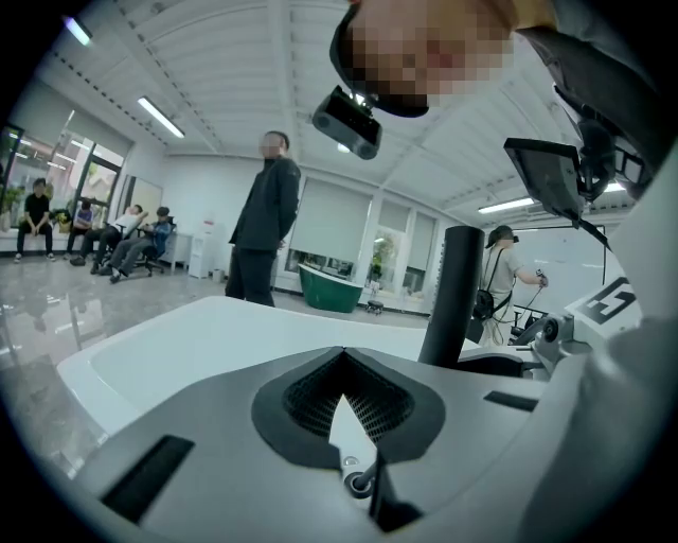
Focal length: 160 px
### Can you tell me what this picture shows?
A fisheye view of a bright white room with a gripper in the foreground, a person in a cap leaning in from above, a person in dark clothes standing nearby, and several people seated on the left.

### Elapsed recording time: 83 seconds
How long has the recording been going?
83 seconds

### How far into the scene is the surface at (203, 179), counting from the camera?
8.6 feet

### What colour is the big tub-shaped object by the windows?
Dark green

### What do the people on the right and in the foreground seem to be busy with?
Apparently operating or demonstrating hand-held gripper equipment

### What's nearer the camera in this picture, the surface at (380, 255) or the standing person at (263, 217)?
the standing person at (263, 217)

